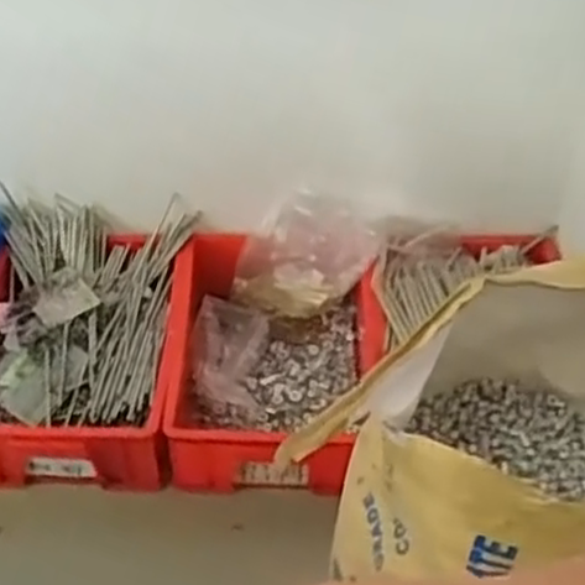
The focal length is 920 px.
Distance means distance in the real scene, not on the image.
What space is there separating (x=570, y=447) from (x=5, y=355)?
0.85 meters

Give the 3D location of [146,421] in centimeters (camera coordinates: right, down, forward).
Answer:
(-21.0, 18.4, 133.3)

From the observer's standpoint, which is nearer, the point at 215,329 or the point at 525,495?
the point at 525,495

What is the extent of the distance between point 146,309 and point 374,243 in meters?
0.39

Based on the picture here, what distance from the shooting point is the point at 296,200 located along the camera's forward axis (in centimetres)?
155.5

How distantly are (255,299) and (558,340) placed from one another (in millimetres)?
655

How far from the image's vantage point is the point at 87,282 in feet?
4.96

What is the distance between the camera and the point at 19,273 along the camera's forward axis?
156.4 cm

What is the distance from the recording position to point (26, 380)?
4.536ft

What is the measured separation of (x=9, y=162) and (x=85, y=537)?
0.86 metres

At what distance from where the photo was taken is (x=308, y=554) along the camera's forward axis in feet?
4.41

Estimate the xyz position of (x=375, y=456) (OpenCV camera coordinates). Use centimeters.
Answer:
(8.8, 17.5, 100.1)

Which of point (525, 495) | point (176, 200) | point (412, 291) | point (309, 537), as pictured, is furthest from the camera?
point (176, 200)

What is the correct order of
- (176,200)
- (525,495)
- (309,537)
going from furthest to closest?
(176,200), (309,537), (525,495)

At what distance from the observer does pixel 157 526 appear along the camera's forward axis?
1.38 meters

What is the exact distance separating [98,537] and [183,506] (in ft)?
0.43

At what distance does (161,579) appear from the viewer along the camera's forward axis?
4.466ft

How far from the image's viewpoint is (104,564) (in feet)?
4.48

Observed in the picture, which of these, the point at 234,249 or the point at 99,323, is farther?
the point at 234,249

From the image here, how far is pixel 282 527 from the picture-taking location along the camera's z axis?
134.3cm

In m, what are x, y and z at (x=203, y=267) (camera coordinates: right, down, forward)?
(-0.154, -0.043, 1.595)

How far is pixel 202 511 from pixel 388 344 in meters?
0.37

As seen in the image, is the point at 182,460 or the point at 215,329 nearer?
the point at 182,460
